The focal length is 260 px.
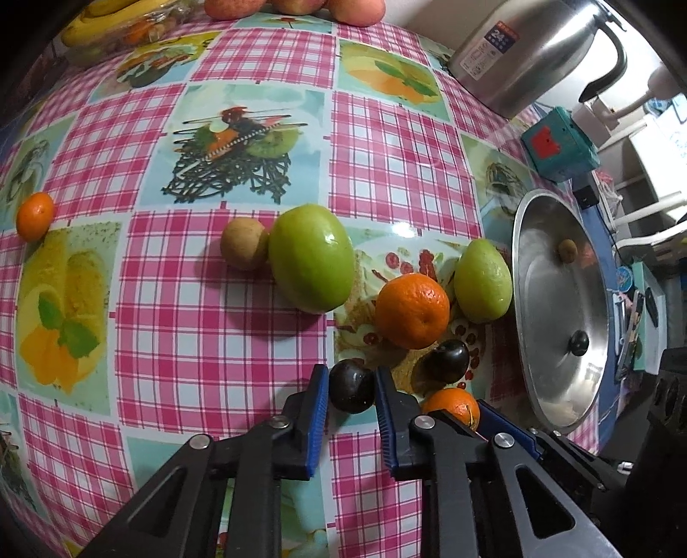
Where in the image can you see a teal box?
[560, 144]

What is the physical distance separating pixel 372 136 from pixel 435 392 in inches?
7.22

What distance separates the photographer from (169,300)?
0.116 metres

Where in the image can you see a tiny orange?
(35, 216)

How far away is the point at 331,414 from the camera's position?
0.439ft

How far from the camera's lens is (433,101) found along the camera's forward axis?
19.8cm

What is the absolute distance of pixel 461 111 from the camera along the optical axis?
0.688 feet

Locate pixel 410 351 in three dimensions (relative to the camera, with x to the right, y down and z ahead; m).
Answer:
(0.037, 0.030, 0.153)

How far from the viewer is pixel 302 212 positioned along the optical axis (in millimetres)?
108

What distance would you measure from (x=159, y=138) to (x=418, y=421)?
8.63 inches

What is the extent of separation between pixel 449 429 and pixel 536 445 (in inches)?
3.48

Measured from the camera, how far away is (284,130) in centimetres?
14.7

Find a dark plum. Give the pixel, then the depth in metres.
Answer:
[351,386], 0.122 metres

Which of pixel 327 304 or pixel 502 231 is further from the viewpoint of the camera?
pixel 502 231

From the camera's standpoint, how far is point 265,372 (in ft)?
0.416

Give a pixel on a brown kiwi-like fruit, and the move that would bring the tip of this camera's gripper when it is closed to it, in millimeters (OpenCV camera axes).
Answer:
(244,244), offset (-47, -61, -19)

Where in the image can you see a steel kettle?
[528, 47]

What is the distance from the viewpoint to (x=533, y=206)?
18.4 centimetres

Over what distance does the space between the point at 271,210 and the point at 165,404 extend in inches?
4.82

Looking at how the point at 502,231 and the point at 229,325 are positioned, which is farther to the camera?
the point at 502,231

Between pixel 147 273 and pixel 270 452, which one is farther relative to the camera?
pixel 147 273

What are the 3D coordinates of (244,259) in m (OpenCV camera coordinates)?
(-0.047, -0.020, 0.113)
